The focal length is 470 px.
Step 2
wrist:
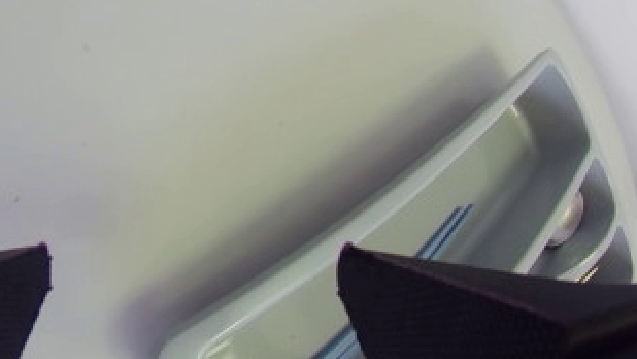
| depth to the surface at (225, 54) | 24 cm |
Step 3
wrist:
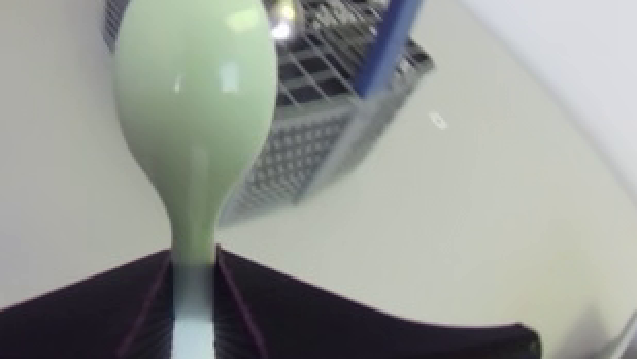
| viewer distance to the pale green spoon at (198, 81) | 9 cm |
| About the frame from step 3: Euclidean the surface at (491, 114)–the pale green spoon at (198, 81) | 49 cm |
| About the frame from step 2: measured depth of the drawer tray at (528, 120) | 37 cm |
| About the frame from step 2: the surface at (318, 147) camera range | 26 cm |
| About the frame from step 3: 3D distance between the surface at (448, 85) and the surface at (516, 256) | 21 cm |
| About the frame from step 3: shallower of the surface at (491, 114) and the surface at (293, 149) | The surface at (293, 149) |
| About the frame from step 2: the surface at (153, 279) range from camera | 19 cm |
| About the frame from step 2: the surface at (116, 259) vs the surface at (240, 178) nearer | The surface at (116, 259) |
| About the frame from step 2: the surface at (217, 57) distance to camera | 24 cm |
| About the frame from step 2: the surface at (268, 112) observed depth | 25 cm |
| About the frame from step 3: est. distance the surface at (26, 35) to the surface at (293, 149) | 27 cm |
